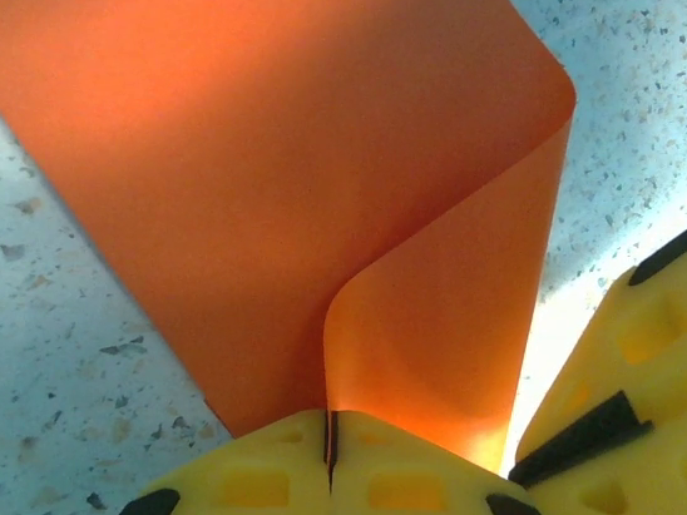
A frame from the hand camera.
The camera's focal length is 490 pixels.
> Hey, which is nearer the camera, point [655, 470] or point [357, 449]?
point [655, 470]
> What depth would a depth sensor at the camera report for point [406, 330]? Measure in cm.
9.9
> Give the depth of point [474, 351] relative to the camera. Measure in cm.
10.6
